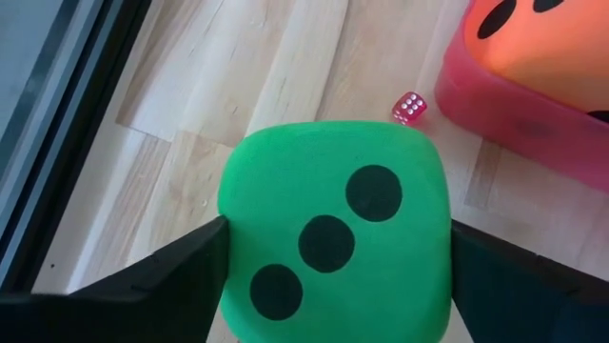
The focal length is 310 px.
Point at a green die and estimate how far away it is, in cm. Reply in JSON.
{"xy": [333, 198], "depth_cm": 9.7}
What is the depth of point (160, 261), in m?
0.07
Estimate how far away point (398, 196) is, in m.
0.09
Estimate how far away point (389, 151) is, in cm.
9.6
